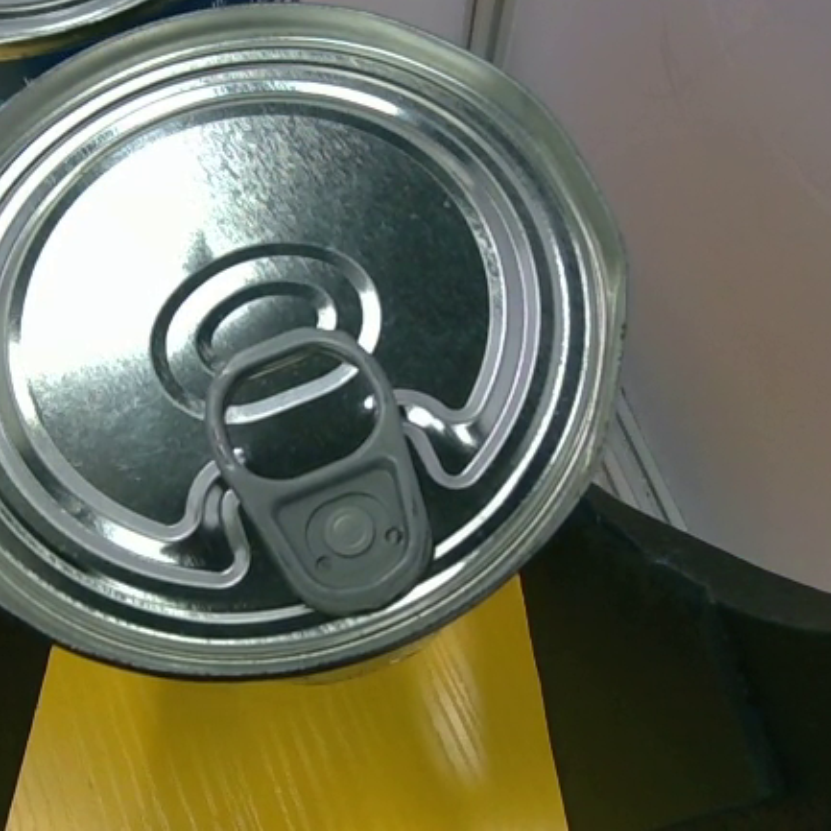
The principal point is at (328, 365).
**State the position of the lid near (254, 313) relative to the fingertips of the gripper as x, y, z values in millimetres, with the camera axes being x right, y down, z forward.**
(-2, -25, -65)

